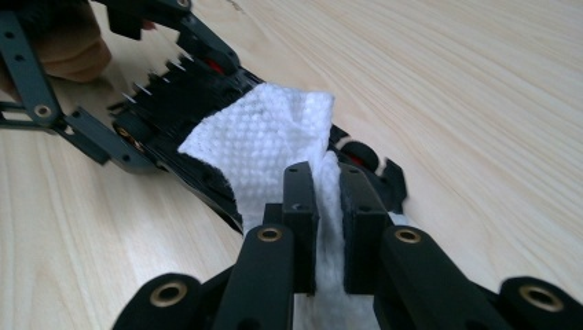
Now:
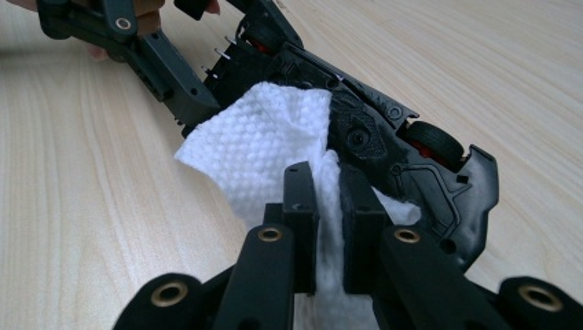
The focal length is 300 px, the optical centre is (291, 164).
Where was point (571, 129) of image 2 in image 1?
[518, 111]
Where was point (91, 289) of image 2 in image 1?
[44, 316]
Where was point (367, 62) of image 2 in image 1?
[321, 59]
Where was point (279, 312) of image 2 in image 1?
on the gripper
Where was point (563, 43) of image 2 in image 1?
[513, 23]
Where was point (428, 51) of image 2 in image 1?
[382, 42]
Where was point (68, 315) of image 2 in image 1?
out of view
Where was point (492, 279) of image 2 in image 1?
hidden
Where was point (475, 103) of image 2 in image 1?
[426, 92]
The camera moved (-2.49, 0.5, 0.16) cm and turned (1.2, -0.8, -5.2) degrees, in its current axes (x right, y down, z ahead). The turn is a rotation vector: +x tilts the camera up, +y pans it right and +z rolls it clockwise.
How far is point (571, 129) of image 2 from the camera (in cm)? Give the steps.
Match in image 1: (518, 111)
Lens distortion: small
Without the rotation = (518, 111) rotated by (-1.2, 0.8, 5.2) degrees = (528, 138)
Disparity in x = 528 - 571 = -43 px
Pixels from centre = 528 - 291 = 237 px
Depth = (focal length × move right - pixels from centre × move ahead) / disparity = (300 × (-2.49) - 237 × 0.16) / (-43) = (-747 - 37.92) / (-43) = -784.92 / (-43) = 18.3 cm
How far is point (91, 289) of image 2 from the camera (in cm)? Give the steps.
Match in image 1: (44, 316)
Lens distortion: small
Without the rotation = (44, 316) rotated by (-1.2, 0.8, 5.2) degrees = (36, 299)
Disparity in x = 36 - 91 = -55 px
Pixels from centre = 36 - 291 = -255 px
Depth = (focal length × move right - pixels from centre × move ahead) / disparity = (300 × (-2.49) - (-255) × 0.16) / (-55) = (-747 - (-40.8)) / (-55) = -706.2 / (-55) = 12.8 cm
